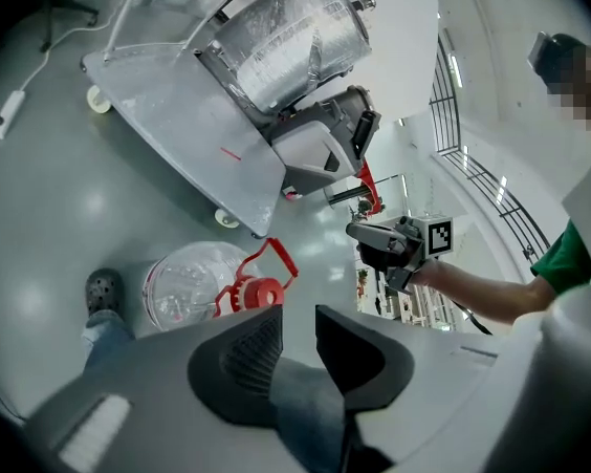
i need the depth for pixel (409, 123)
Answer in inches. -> 128.9 inches
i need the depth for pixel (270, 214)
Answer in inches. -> 31.8 inches
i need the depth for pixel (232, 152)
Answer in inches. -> 26.1 inches
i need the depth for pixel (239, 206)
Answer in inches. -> 25.2 inches
